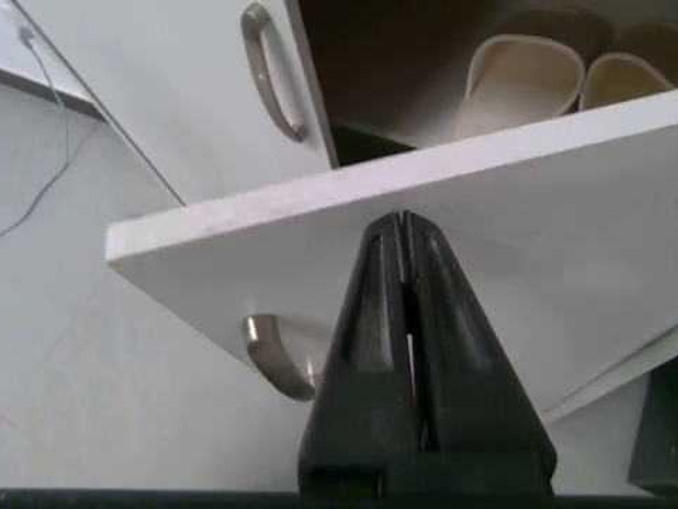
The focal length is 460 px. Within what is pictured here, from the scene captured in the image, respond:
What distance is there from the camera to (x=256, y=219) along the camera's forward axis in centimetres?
16.3

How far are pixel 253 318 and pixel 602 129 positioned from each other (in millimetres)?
164

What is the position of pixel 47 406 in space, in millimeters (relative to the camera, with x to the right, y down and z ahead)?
(-636, 333, 1048)

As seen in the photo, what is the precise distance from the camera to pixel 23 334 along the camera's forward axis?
1.120m

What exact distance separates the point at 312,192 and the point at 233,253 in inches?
1.57

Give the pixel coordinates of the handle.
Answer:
(280, 365)

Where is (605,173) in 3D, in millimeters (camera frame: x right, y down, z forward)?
(93, -28, 154)

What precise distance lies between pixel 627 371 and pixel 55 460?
1.085 metres

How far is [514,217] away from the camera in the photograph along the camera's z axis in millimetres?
172

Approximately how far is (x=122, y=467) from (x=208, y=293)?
955 millimetres

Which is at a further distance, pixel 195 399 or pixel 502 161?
pixel 195 399

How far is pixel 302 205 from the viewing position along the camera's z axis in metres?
0.161

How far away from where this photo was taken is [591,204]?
17.0cm

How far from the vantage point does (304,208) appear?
16.1 centimetres

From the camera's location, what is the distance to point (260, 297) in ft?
0.683

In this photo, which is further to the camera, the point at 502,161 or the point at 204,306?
the point at 204,306

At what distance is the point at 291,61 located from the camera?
0.291 metres

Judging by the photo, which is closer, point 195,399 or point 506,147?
point 506,147
